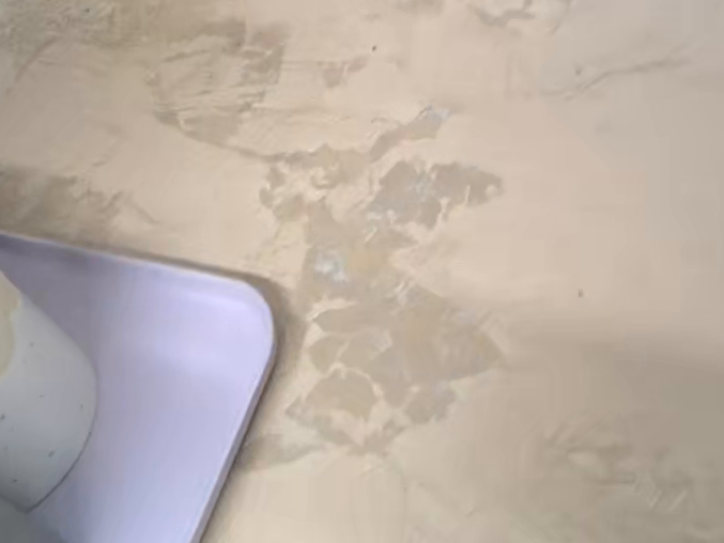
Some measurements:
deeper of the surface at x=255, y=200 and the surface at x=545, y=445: the surface at x=255, y=200
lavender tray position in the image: x=167, y=344
